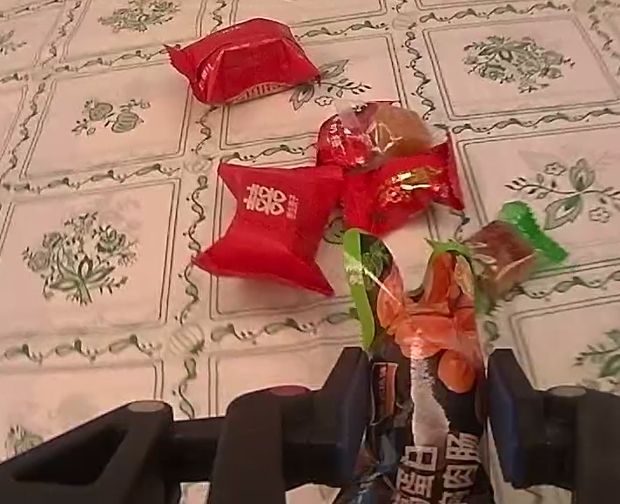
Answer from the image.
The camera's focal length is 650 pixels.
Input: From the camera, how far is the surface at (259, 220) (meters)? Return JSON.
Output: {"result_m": 0.218}
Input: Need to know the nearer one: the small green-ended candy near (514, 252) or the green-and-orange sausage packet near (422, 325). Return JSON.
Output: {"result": "green-and-orange sausage packet"}
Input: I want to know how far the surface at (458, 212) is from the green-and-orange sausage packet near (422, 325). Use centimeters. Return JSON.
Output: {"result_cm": 10.5}
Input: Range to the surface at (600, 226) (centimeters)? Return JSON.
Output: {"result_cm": 22.8}
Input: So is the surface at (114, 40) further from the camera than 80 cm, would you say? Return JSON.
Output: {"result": false}
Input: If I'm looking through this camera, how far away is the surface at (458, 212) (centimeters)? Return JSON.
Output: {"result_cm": 24.4}
